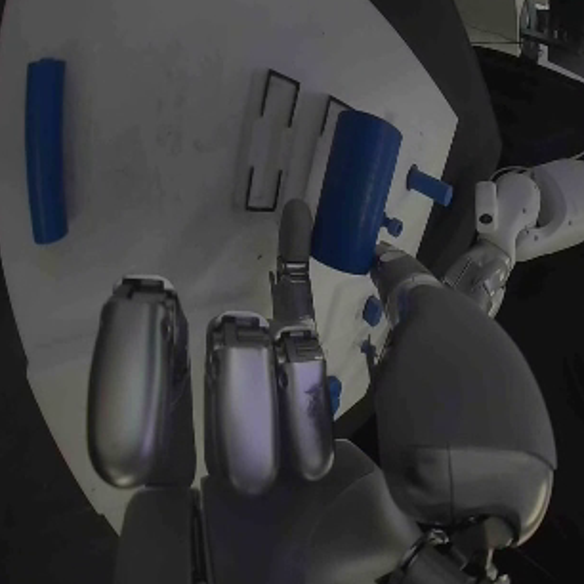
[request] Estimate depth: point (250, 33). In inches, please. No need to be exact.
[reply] 4in.
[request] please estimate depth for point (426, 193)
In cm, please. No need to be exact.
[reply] 21cm.
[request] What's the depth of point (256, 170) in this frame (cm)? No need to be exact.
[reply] 13cm.
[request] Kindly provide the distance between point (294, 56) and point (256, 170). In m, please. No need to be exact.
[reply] 0.06m.
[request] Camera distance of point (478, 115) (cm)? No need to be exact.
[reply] 30cm.
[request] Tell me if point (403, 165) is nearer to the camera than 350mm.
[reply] Yes.
